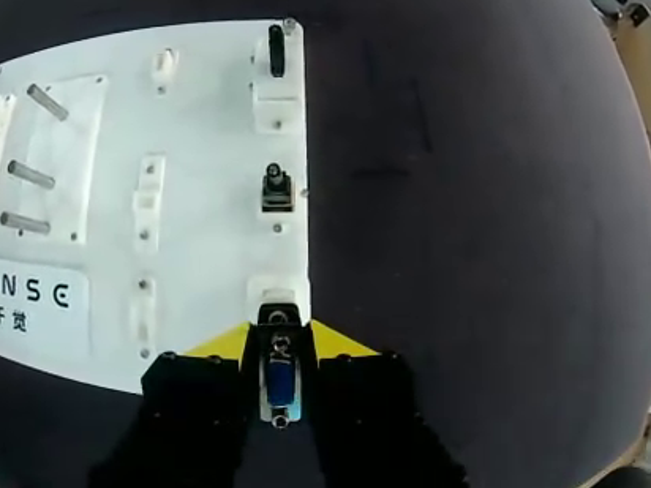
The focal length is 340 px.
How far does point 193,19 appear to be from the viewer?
197 millimetres

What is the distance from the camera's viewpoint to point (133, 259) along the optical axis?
0.572 ft

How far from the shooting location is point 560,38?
25.1 centimetres

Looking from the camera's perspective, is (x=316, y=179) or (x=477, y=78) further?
(x=477, y=78)

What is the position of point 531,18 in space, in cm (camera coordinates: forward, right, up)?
(24.7, 23.2, 23.1)

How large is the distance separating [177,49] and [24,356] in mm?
248

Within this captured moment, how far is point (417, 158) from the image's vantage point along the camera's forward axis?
21.0cm

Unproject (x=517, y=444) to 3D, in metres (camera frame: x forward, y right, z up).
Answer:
(0.208, 0.163, -0.172)

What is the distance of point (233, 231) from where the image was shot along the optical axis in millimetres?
184

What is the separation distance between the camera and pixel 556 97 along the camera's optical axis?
238 mm

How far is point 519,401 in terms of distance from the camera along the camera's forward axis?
0.689 feet

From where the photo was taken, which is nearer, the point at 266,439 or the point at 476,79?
the point at 266,439

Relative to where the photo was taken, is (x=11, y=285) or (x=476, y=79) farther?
(x=476, y=79)

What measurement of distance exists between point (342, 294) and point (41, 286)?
0.197 meters

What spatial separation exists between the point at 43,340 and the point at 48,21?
0.287m

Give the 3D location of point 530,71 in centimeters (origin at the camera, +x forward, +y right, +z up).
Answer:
(23.6, 19.4, 15.0)

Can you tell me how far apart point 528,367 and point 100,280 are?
305mm

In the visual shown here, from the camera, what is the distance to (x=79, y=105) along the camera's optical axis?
0.553ft

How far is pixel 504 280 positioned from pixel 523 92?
0.529ft

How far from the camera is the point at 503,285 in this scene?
0.213 meters

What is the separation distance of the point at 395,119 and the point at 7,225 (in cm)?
25.1
